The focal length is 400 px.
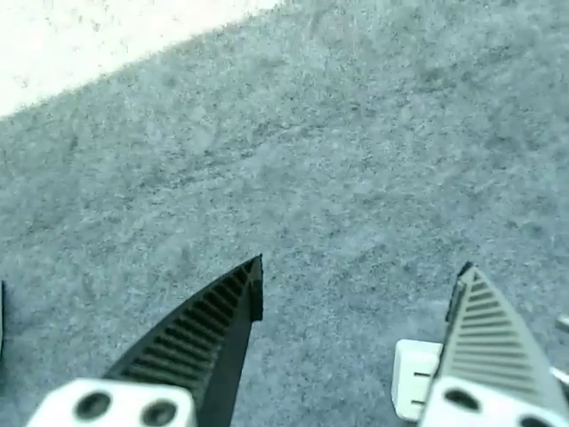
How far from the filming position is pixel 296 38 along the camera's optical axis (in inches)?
7.63

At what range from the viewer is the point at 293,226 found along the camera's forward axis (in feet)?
0.63

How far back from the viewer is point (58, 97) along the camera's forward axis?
8.49 inches

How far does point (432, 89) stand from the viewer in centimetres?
18.3

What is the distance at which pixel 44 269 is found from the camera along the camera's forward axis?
0.709ft

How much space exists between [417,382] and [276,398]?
67 millimetres

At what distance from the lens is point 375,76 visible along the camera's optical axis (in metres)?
0.19

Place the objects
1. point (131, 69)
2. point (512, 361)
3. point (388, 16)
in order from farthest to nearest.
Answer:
point (131, 69)
point (388, 16)
point (512, 361)

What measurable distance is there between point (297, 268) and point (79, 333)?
0.12m

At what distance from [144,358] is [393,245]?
0.13 metres

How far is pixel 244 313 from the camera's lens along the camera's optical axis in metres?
0.11

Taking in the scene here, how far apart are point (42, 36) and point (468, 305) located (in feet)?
0.80

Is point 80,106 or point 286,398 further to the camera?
point 80,106

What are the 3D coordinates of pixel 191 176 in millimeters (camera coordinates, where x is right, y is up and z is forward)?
(-47, 19, 202)

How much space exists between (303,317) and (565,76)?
0.519 ft

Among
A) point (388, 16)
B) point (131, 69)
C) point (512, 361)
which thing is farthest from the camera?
point (131, 69)

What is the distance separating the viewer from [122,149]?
0.684 feet

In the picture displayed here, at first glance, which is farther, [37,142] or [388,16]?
[37,142]

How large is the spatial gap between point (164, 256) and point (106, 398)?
5.25 inches

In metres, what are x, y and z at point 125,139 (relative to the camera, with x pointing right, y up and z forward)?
(-0.082, 0.039, 0.208)

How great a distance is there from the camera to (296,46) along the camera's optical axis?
0.636 ft

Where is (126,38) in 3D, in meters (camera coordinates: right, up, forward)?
(-0.082, 0.091, 0.209)

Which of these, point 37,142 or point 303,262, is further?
point 37,142
